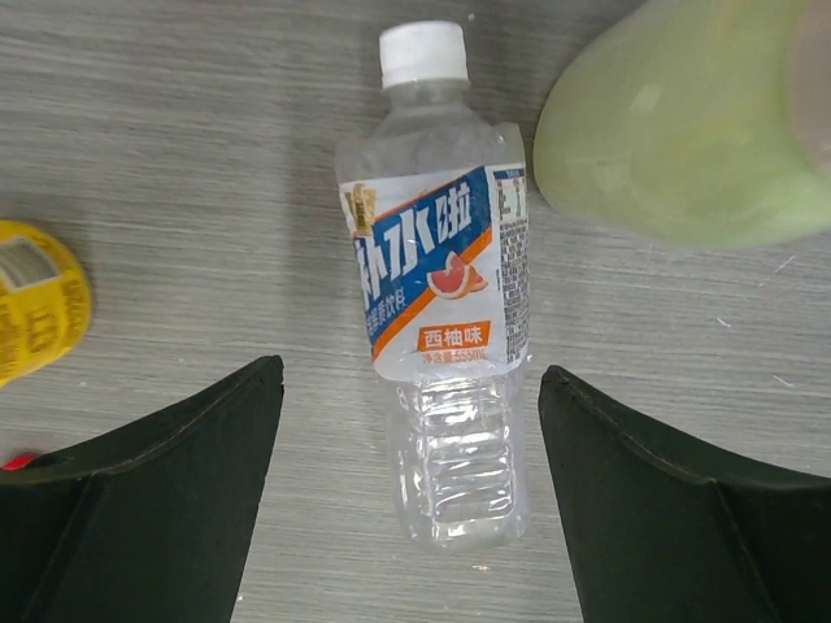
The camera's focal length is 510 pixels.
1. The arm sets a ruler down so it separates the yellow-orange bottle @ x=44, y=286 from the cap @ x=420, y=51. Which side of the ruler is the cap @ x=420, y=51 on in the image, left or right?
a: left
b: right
b
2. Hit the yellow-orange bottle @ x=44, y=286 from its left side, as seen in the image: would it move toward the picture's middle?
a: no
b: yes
b
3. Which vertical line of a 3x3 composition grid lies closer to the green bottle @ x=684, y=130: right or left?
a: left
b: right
b
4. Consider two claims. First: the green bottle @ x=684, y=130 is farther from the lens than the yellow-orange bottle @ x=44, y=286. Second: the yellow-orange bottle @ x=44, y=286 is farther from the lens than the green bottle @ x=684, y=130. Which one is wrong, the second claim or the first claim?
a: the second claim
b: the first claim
b
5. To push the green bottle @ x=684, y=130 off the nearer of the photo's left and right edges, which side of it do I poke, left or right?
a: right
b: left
b
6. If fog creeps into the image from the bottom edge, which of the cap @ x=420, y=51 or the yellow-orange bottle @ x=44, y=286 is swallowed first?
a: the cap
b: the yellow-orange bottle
b
